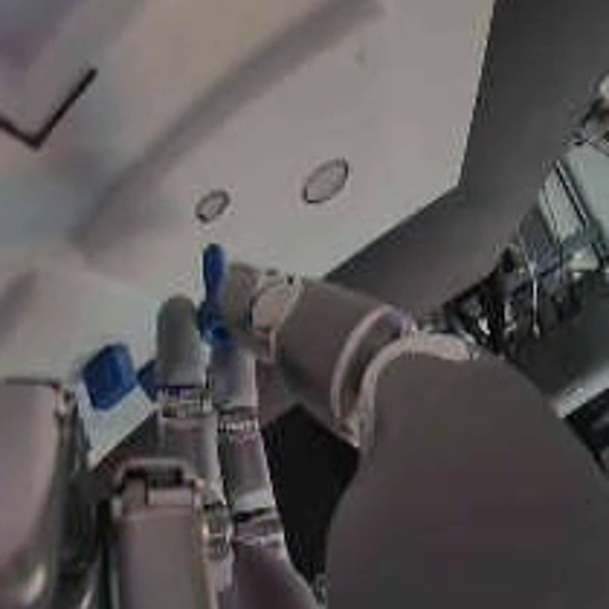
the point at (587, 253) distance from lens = 1.232 m
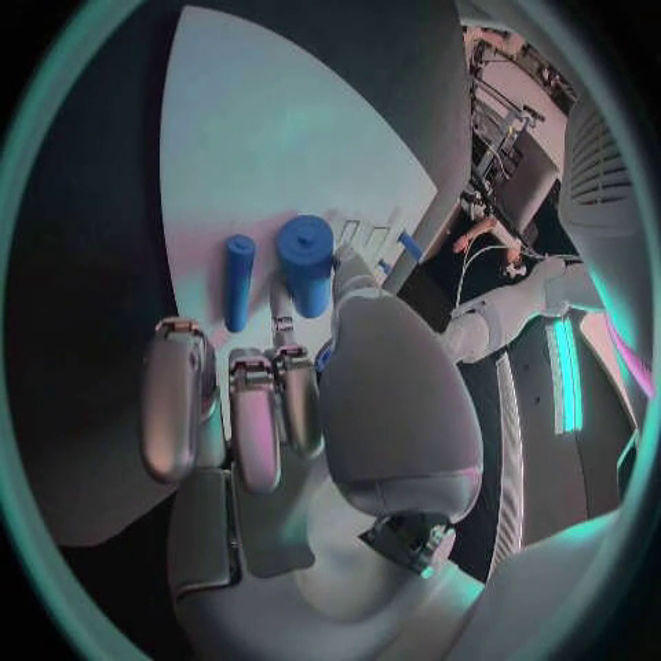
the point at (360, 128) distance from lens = 0.091 m
